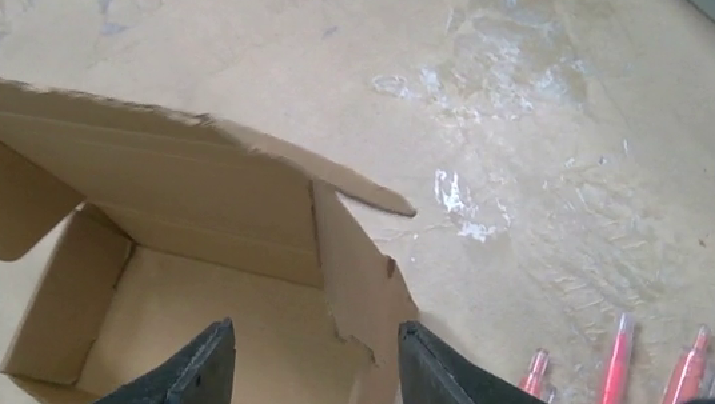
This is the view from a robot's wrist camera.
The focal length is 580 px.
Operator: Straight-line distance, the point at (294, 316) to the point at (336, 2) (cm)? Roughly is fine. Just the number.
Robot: 21
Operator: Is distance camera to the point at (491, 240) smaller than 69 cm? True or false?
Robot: true
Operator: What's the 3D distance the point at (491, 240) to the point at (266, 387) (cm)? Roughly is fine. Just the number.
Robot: 13
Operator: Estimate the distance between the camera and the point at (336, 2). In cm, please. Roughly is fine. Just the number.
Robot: 38
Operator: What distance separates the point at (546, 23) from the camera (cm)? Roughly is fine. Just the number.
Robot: 32
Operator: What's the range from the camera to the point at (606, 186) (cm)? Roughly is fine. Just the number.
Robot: 27
